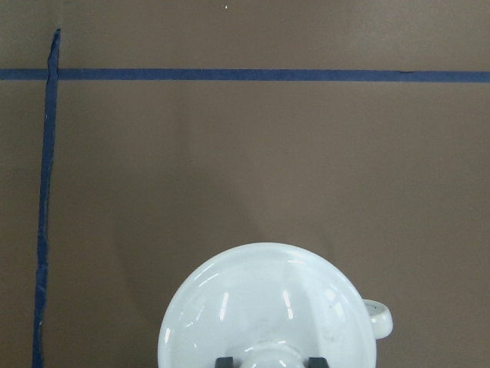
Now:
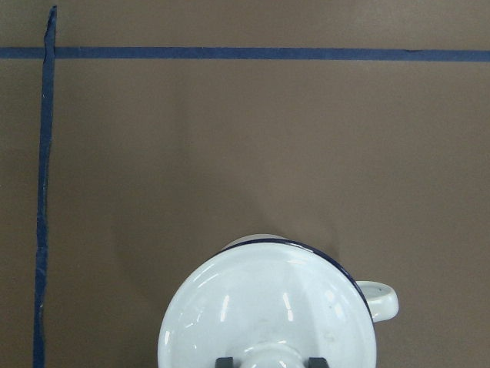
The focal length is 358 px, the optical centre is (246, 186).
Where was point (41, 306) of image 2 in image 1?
[40, 324]
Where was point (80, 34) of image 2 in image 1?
[82, 56]
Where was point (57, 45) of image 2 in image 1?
[60, 66]
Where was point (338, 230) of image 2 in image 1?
[335, 248]
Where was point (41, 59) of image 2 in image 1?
[44, 80]
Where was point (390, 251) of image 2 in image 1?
[386, 269]
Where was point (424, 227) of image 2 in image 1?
[419, 245]
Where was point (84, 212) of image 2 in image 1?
[84, 230]
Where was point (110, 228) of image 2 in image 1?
[109, 245]
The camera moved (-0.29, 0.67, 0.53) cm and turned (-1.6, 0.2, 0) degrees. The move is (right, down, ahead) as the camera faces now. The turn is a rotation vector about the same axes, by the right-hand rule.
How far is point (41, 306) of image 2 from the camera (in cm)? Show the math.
Match in image 1: (40, 324)
Lens distortion: small
Corrected for the turn = (40, 324) rotated by (1.6, -0.2, 0) degrees = (40, 313)
Parallax in y = 313 - 306 = 7 px, too small to triangulate
Depth by eye ~ 28.6 cm
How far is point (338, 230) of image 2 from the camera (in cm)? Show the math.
Match in image 1: (335, 248)
Lens distortion: small
Corrected for the turn = (335, 248) rotated by (1.6, -0.2, 0) degrees = (333, 238)
Parallax in y = 238 - 230 = 8 px, too small to triangulate
Depth by eye ~ 28.9 cm
